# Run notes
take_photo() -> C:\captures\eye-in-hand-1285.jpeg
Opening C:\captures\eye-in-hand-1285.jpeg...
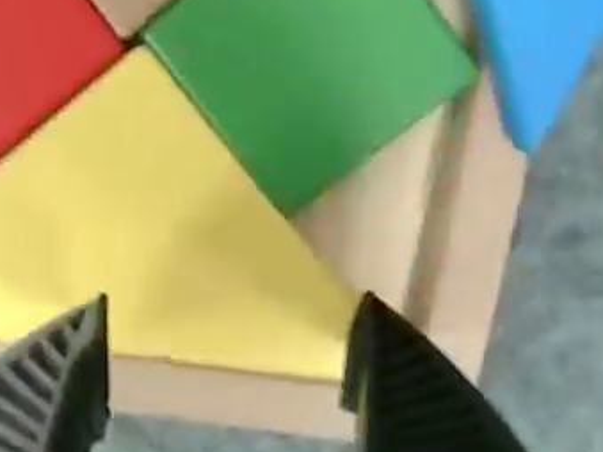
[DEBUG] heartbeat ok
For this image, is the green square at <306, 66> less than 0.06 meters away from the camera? Nope.
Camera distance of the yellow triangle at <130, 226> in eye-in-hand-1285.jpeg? ~0.13 meters.
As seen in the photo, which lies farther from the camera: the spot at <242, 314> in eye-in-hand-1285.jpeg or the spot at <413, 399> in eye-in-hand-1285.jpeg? The spot at <242, 314> in eye-in-hand-1285.jpeg.
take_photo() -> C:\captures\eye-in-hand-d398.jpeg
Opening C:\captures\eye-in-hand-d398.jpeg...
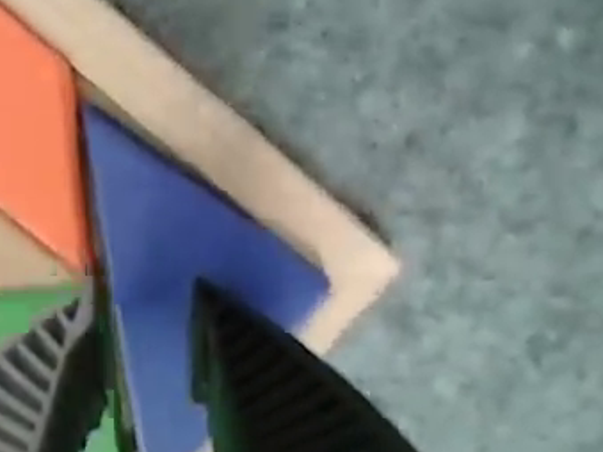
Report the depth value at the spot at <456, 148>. ~0.12 meters.
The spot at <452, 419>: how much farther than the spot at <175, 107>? ~0.03 meters.
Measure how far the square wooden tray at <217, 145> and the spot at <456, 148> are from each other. ~0.04 meters.
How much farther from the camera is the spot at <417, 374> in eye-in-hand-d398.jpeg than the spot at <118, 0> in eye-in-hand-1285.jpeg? 0.02 meters.
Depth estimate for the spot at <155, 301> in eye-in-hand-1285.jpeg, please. ~0.13 meters.
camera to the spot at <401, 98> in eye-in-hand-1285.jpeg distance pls ~0.13 meters.
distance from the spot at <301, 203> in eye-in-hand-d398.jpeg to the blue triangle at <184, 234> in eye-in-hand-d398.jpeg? ~0.02 meters.
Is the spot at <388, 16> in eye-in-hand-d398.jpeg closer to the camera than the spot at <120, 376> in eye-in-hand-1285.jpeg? Yep.
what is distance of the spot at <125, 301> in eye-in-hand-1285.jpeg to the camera ~0.13 meters.
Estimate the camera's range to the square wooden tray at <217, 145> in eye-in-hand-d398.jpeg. ~0.12 meters.
